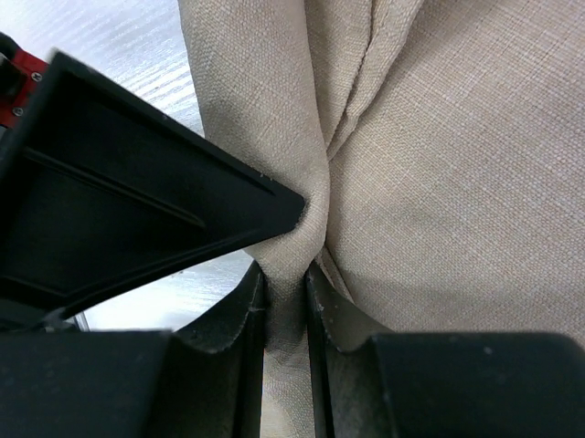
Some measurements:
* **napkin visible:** Yep
